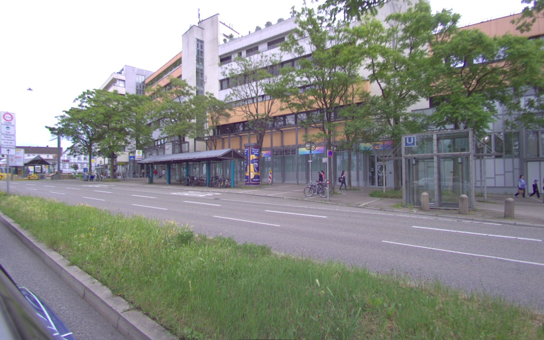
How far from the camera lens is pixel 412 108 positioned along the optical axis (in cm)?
2894

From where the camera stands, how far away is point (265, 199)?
19.4 m

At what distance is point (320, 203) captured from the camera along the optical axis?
16.6 meters

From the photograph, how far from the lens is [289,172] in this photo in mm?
34469

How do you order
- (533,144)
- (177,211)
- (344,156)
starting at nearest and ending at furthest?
1. (177,211)
2. (533,144)
3. (344,156)

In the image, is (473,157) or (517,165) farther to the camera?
(517,165)

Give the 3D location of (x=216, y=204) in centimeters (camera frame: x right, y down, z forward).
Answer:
(-287, 195, 1594)

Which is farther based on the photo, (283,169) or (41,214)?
(283,169)

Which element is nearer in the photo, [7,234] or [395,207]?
[7,234]

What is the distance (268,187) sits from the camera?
94.6 ft

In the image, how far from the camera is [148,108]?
114 ft

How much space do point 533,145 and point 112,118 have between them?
43.9 m

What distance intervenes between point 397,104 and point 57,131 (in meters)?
46.2

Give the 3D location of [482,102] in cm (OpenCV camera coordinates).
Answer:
(1033, -311, 1362)

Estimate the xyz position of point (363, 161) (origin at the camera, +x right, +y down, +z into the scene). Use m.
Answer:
(9.88, -0.71, 29.34)

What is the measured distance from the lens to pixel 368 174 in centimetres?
2901

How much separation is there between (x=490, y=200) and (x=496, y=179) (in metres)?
8.37

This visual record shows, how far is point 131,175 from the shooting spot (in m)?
61.6

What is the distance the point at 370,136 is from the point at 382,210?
6.58 meters

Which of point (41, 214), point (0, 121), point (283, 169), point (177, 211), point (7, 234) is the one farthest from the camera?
point (283, 169)

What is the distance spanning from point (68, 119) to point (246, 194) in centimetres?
3439

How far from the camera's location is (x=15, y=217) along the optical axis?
8146 millimetres

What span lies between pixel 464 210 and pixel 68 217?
1374 centimetres
